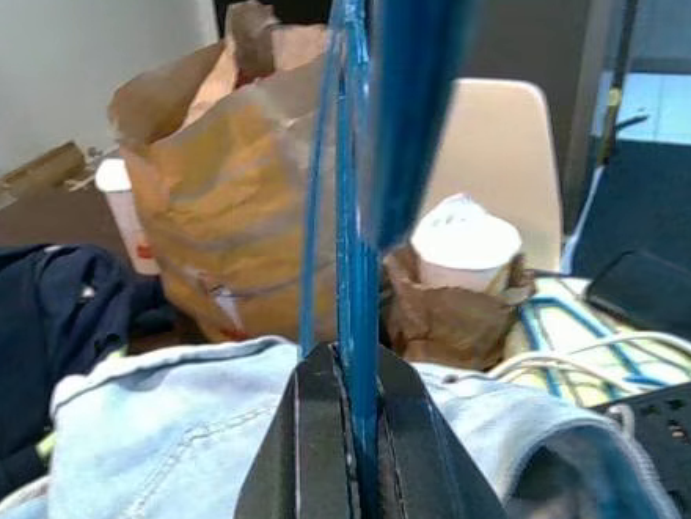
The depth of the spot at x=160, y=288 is 577 mm.
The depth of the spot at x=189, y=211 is 458 mm.
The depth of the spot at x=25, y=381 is 451 mm.
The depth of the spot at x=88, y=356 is 499 mm.
